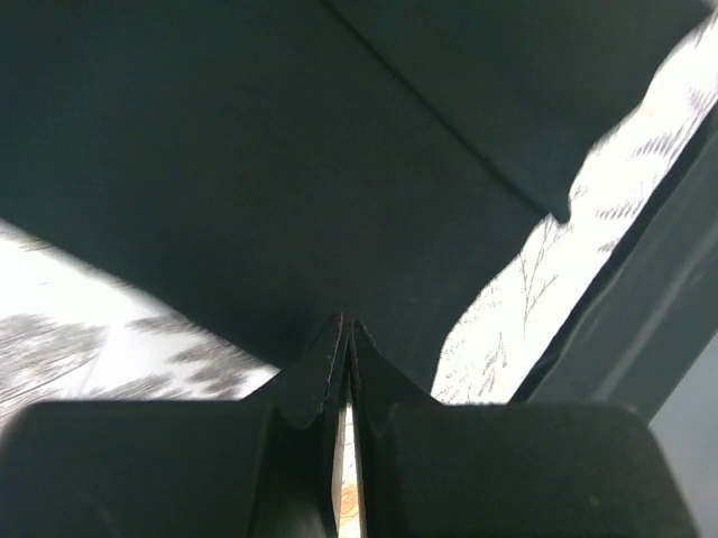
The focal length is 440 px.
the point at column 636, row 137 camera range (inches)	8.4
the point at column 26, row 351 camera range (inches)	5.9
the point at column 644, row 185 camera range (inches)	9.0
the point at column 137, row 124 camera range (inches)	5.5
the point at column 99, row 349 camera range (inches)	6.3
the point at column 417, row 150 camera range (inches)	6.9
